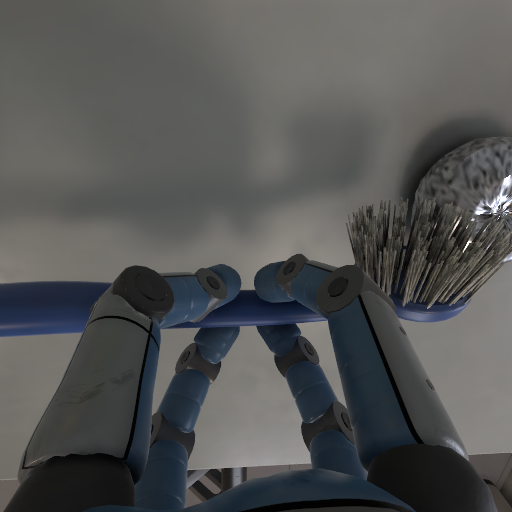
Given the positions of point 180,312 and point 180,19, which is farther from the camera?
point 180,19

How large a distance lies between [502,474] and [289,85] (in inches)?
93.88

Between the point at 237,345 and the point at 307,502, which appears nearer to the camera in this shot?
the point at 307,502

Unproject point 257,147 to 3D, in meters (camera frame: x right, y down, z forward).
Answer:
(0.001, -0.059, 0.158)

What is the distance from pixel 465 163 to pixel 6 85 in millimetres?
225

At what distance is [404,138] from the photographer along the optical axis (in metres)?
0.161

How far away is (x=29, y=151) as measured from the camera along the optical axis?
0.495 ft

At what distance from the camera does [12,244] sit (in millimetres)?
168

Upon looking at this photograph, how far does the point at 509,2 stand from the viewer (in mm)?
142

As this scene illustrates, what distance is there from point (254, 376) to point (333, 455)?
133 millimetres

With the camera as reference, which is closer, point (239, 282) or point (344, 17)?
point (239, 282)

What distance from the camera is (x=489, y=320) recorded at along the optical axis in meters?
0.211

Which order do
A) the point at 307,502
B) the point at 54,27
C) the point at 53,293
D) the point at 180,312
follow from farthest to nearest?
the point at 54,27 → the point at 53,293 → the point at 180,312 → the point at 307,502

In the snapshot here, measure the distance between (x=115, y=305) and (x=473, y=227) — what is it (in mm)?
113

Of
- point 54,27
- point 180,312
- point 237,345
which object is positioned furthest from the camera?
point 237,345

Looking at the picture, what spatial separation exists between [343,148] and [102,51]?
0.424ft

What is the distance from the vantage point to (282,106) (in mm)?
151

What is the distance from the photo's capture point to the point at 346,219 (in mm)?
176

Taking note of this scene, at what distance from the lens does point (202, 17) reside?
0.136 m

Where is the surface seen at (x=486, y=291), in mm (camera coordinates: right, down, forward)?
(160, 25, 202)

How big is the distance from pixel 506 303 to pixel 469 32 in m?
0.174

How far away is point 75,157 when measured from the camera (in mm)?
154

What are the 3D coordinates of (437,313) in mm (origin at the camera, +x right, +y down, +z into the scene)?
(61, 19, 98)
